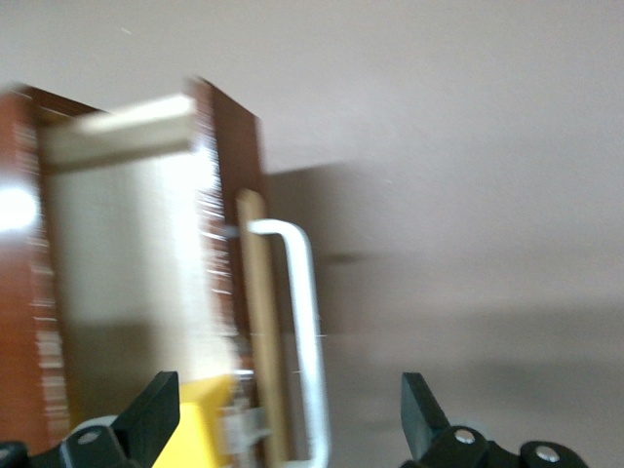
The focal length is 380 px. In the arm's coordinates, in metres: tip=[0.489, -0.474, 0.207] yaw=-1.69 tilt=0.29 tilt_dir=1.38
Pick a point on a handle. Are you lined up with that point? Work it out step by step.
Handle: at (295, 239)
Where the gripper would land: (367, 285)
Offset right in the picture ≈ -0.022 m
Offset up in the picture ≈ 0.057 m
Picture right, in the arm's axes = (cos(yaw), sin(yaw)) = (cos(-1.69), sin(-1.69)) = (-0.119, -0.993)
Picture up, in the arm's axes = (-sin(yaw), cos(yaw)) = (0.993, -0.119)
Move = offset right × picture right + offset up × picture up = -0.022 × (-0.119, -0.993) + 0.057 × (0.993, -0.119) = (0.059, 0.015) m
Target = tip + move = (0.489, -0.474) + (0.059, 0.015) = (0.548, -0.459) m
Distance to move = √(0.059² + 0.015²) = 0.061 m
Lined up (within 0.02 m)? 0.061 ≥ 0.02, so no
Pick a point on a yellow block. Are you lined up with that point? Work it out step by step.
Yellow block: at (196, 444)
Where the gripper would land: (367, 285)
Offset right in the picture ≈ -0.081 m
Offset up in the picture ≈ -0.069 m
Picture right, in the arm's axes = (cos(yaw), sin(yaw)) = (cos(-1.69), sin(-1.69)) = (-0.119, -0.993)
Picture up, in the arm's axes = (-sin(yaw), cos(yaw)) = (0.993, -0.119)
Move = offset right × picture right + offset up × picture up = -0.081 × (-0.119, -0.993) + (-0.069) × (0.993, -0.119) = (-0.059, 0.089) m
Target = tip + move = (0.489, -0.474) + (-0.059, 0.089) = (0.430, -0.385) m
Distance to move = √((-0.059)² + 0.089²) = 0.107 m
Lined up (within 0.02 m)? 0.107 ≥ 0.02, so no
